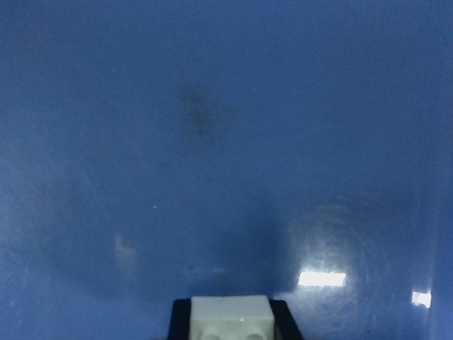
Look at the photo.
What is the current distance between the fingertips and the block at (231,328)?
28 millimetres
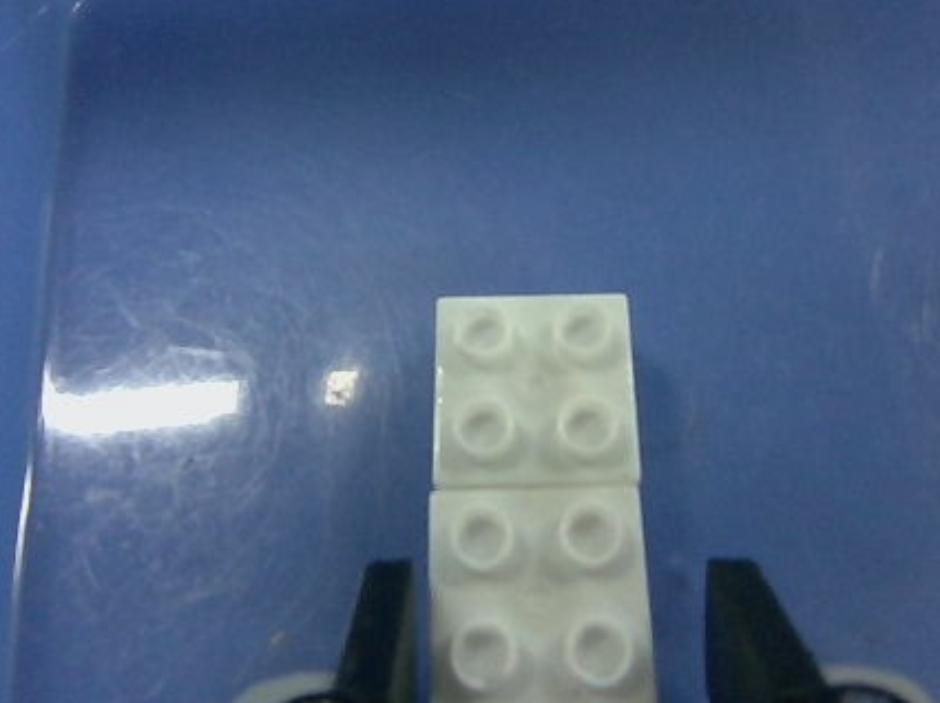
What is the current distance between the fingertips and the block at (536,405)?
33 millimetres
